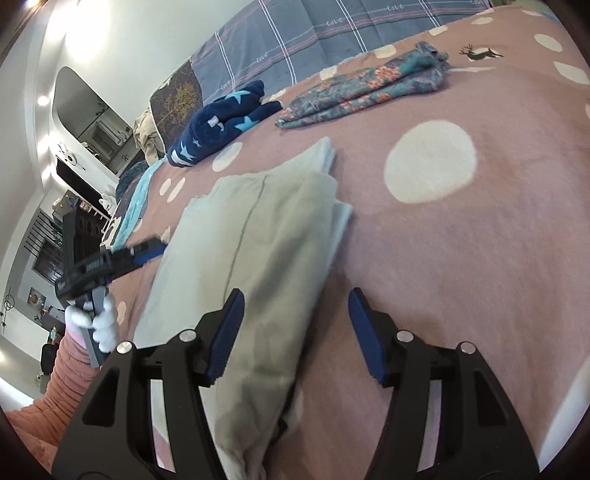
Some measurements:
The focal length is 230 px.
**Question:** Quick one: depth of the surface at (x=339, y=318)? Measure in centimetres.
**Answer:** 11.5 centimetres

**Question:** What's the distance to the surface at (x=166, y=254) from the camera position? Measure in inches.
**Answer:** 9.9 inches

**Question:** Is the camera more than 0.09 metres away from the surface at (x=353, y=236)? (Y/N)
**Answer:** Y

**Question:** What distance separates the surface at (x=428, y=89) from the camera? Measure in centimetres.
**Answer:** 14.4 centimetres

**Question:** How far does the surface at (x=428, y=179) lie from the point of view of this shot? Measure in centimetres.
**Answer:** 11.5 centimetres

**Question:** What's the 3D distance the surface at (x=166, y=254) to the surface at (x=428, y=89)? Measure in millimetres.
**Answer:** 335 millimetres

